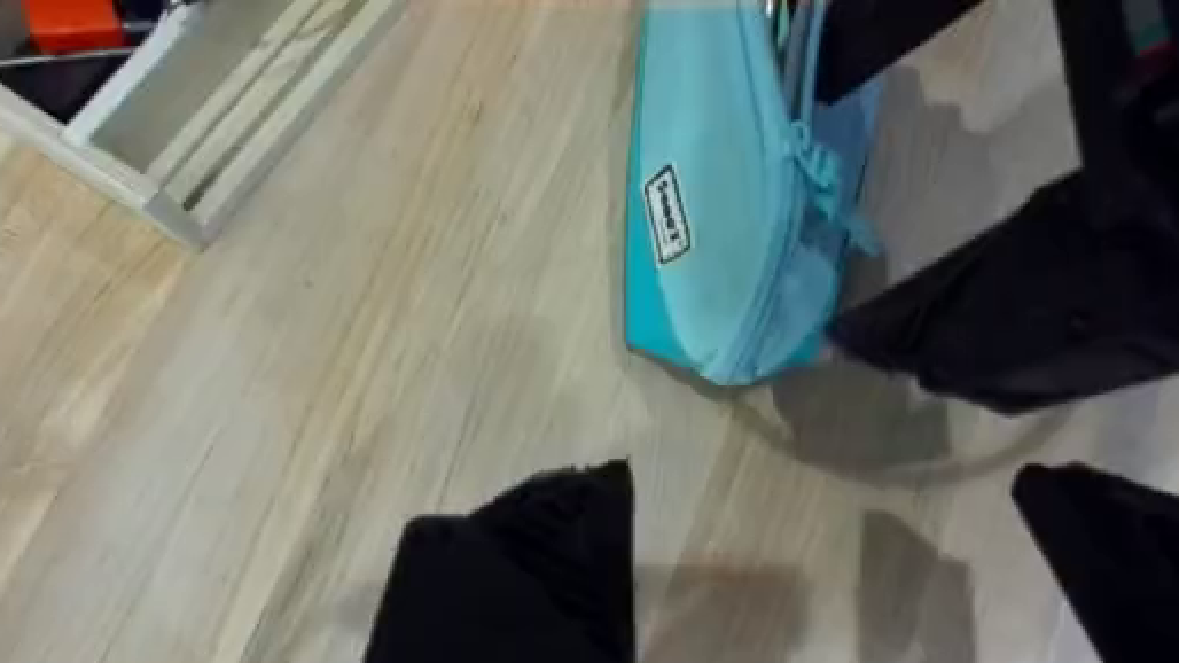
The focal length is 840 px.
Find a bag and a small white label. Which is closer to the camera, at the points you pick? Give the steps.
Bag: at (744, 161), depth ≈ 26.4 cm
Small white label: at (661, 191), depth ≈ 30.2 cm
Compare the depths: 26.4 < 30.2
Answer: bag
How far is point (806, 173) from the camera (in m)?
0.25
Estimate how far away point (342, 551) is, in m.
0.31
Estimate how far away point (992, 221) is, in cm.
35.1
